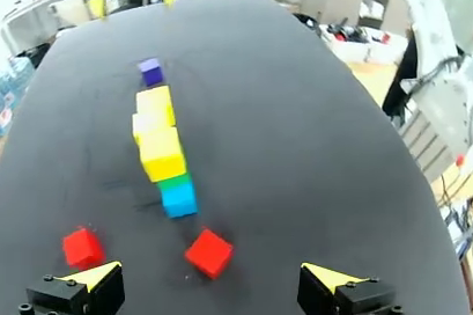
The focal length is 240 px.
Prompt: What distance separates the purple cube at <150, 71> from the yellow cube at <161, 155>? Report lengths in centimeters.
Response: Somewhere around 23.3 cm.

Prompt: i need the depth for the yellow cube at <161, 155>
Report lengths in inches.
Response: I'd say 7.3 in.

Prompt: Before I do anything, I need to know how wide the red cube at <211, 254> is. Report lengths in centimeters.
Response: About 3.5 cm across.

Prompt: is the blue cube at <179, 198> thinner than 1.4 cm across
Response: No.

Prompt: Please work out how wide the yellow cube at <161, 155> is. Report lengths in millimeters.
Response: 32 mm

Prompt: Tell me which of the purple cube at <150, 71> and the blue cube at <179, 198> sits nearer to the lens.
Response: The nearer one is the blue cube.

